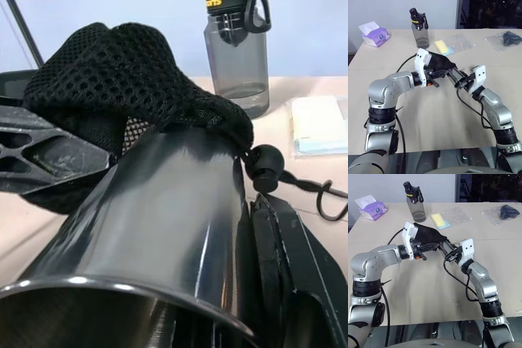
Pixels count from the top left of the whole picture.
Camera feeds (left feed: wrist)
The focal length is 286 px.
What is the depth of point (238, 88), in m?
0.401
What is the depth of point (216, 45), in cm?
39.1
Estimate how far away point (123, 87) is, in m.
0.089
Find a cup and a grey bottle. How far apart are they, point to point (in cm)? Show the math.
Cup: pixel (153, 239), depth ≈ 5.3 cm
Grey bottle: pixel (235, 59), depth ≈ 38.5 cm
Offset in the image plane ≈ 17.2 cm
Depth offset = 38.5 - 5.3 = 33.2 cm
Total distance = √(offset in the image plane² + depth offset²) = √(17.2² + 33.2²) = 37.4 cm
